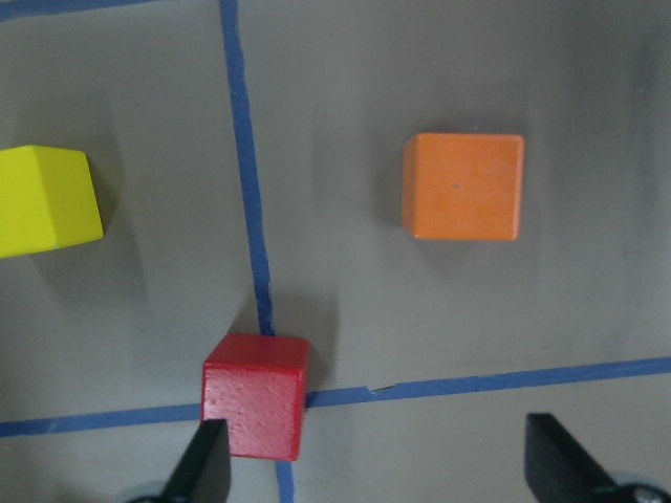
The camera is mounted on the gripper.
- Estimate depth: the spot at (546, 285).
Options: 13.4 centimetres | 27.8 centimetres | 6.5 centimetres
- 27.8 centimetres
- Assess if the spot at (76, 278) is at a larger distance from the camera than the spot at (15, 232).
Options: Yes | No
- Yes
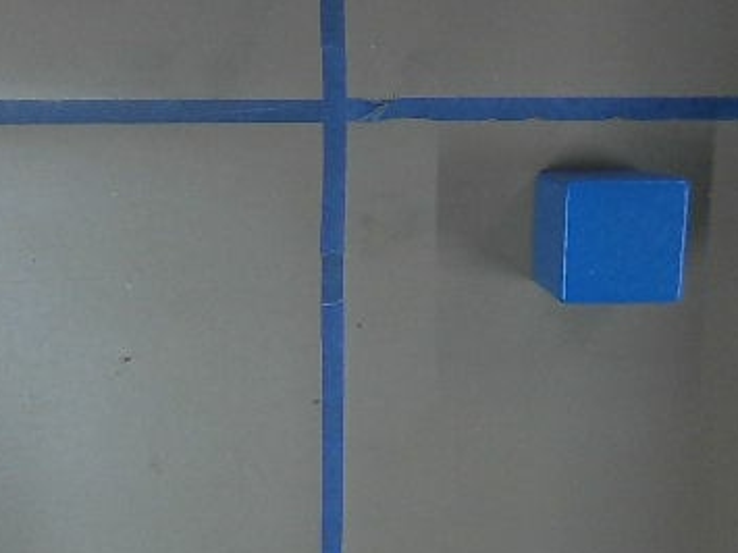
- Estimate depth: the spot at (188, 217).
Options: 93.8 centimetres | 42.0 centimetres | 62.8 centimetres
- 42.0 centimetres
